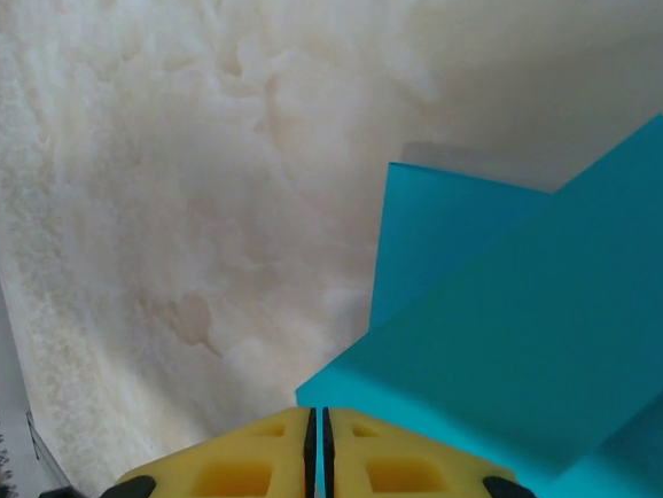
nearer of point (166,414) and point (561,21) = point (561,21)
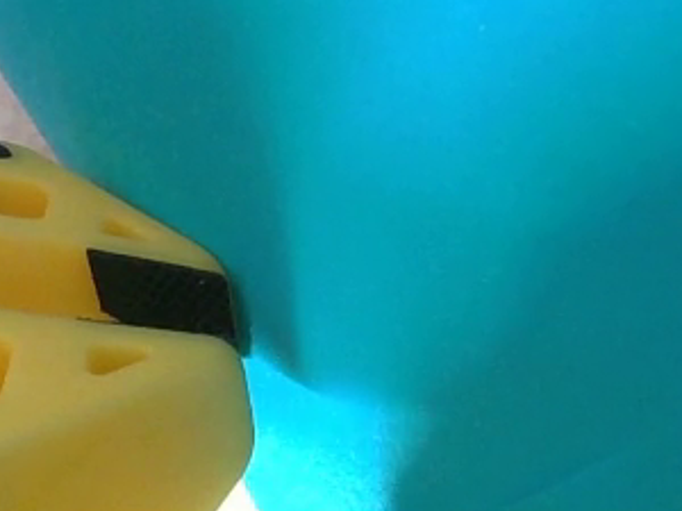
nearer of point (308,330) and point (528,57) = point (528,57)
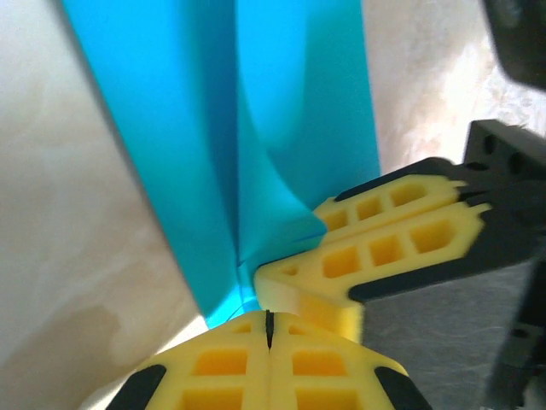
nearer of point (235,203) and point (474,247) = point (474,247)
